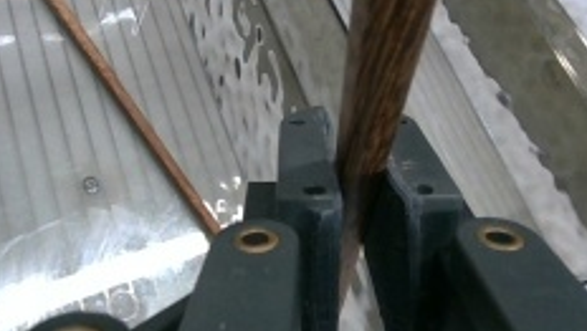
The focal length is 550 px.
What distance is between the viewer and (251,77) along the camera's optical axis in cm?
25.7

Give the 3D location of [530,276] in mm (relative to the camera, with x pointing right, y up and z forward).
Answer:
(27, -13, 65)

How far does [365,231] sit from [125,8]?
0.242m

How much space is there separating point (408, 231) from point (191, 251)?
0.618ft

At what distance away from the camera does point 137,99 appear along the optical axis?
272 mm

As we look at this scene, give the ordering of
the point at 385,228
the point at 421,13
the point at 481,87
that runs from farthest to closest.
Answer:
the point at 481,87
the point at 385,228
the point at 421,13

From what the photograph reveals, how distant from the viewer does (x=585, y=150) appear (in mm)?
321

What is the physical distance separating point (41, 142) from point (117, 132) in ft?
0.110

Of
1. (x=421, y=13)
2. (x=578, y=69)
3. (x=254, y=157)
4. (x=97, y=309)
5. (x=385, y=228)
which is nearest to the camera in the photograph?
(x=421, y=13)

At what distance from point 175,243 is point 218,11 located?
0.381ft

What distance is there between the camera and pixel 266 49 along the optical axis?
0.242 meters

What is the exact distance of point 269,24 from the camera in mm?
237

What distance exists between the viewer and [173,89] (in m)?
0.284

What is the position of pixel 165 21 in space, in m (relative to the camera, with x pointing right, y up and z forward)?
(-0.071, 0.080, 0.300)

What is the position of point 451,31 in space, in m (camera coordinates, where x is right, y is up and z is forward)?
(0.114, 0.096, 0.386)

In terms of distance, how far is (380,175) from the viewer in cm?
8.7

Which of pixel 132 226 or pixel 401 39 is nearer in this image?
pixel 401 39

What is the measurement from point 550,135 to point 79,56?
0.907 feet

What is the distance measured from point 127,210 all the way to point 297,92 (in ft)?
0.306

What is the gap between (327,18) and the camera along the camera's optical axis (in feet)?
0.845

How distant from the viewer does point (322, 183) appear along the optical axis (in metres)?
0.085

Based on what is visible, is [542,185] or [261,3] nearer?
[261,3]

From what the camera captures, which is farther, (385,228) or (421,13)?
(385,228)
